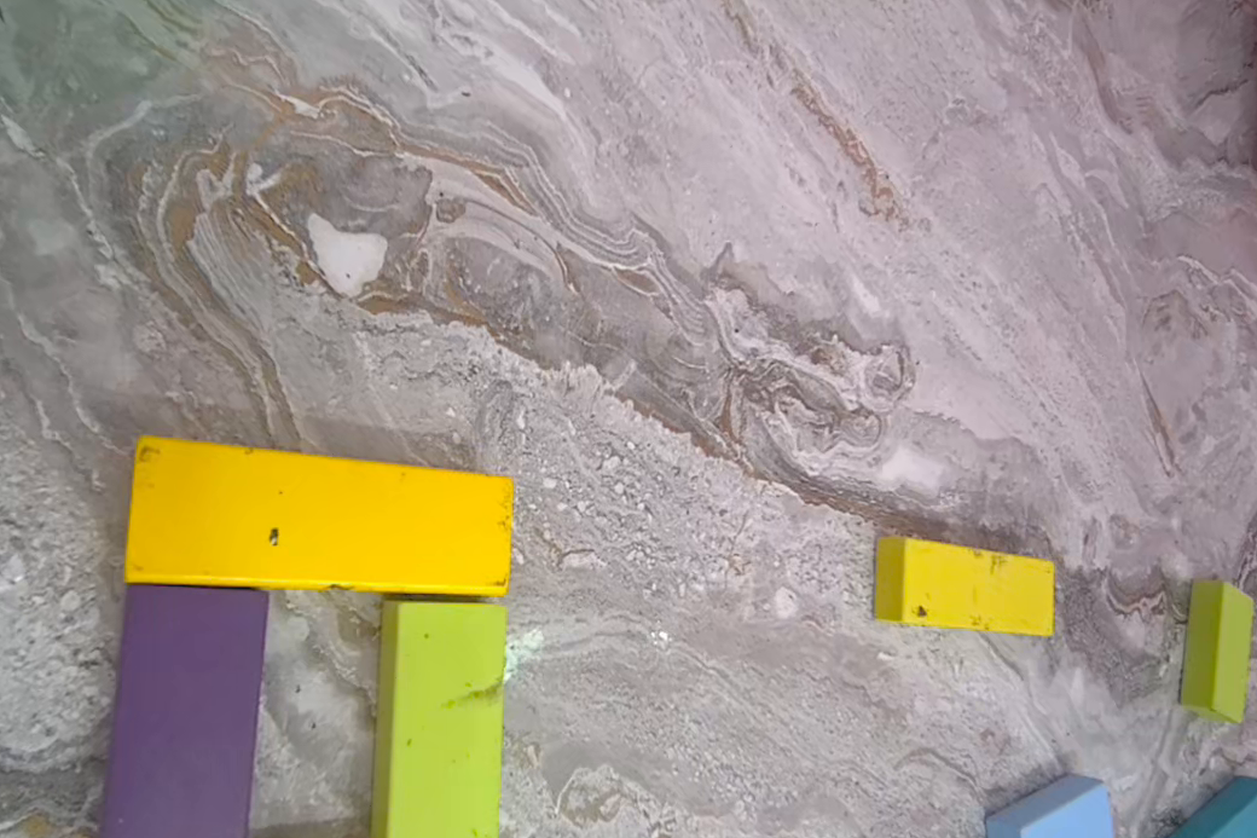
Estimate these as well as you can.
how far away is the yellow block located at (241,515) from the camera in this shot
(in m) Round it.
0.18 m.

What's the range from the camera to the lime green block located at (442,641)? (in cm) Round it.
20 cm.

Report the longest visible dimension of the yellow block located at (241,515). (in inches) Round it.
3 in.

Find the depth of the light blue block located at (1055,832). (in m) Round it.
0.32 m.

